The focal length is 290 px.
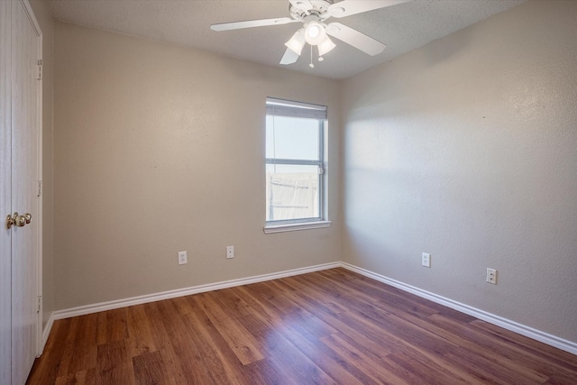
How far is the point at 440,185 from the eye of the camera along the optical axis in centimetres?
260

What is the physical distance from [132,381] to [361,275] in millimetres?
2483

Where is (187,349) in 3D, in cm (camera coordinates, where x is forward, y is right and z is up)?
(189, -66, -103)

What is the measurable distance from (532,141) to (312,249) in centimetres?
232

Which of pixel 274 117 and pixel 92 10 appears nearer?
pixel 92 10

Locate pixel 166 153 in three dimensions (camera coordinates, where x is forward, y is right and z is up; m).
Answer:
(2.66, -1.13, 0.36)

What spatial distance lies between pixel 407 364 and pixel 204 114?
2.61 meters

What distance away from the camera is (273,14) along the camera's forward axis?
7.13ft

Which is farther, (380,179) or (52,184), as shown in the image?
(380,179)

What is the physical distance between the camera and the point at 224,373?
1.65 meters

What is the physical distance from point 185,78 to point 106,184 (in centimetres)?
119

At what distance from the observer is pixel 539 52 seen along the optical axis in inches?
77.9

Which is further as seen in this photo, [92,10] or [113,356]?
[92,10]

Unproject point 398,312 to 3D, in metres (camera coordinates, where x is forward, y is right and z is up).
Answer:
(2.43, 0.93, -1.01)

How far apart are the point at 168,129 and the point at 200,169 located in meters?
0.46

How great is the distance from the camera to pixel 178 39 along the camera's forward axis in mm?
2582

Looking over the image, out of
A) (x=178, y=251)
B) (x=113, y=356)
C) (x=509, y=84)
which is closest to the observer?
(x=113, y=356)

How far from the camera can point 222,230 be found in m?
2.95

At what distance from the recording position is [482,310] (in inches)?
90.9

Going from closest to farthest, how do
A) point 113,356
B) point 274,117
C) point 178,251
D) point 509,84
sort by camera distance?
point 113,356, point 509,84, point 178,251, point 274,117

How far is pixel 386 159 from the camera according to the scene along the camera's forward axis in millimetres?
3098

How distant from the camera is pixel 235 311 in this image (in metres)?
2.43

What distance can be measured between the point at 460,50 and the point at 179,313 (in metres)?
3.21
